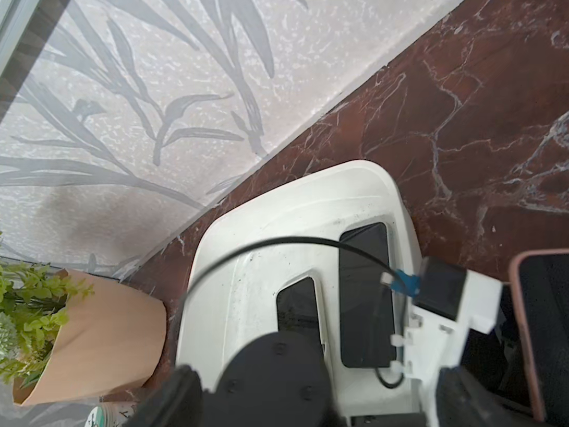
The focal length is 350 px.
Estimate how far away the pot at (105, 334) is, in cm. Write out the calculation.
Physical size ≈ 17.8 cm
Edges: (55, 338), (151, 375)
Size in the image = √((151 - 55)² + (375 - 338)²) = 103 px
Distance from the camera = focal length · physical size / size in the image = 350 · 17.8 / 103 = 60.5 cm
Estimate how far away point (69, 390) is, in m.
0.55
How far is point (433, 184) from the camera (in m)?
0.41
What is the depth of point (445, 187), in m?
0.40
